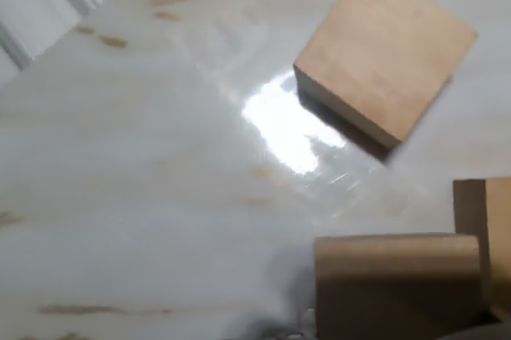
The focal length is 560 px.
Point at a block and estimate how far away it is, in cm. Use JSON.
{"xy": [380, 58], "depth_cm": 24.8}
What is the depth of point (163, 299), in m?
0.308
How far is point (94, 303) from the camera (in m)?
0.309
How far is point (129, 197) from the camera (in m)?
0.308
